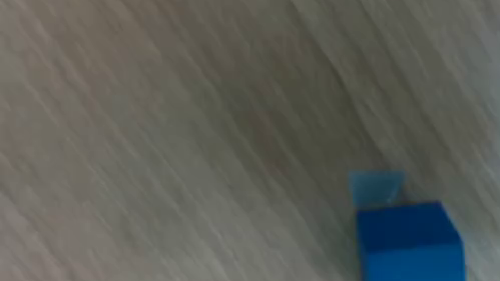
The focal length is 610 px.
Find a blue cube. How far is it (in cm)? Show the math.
Position in the image: (411, 246)
Endpoints: (363, 276), (463, 264)
Size in pixels = √((463 − 363)² + (276 − 264)²) = 101 px
Real size ≈ 2.6 cm
Distance from the camera = focal length × real size ÷ size in pixels = 610 × 2.6 ÷ 101 = 15.7 cm
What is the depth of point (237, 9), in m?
0.16
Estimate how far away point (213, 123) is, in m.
0.17
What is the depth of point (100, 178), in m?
0.17
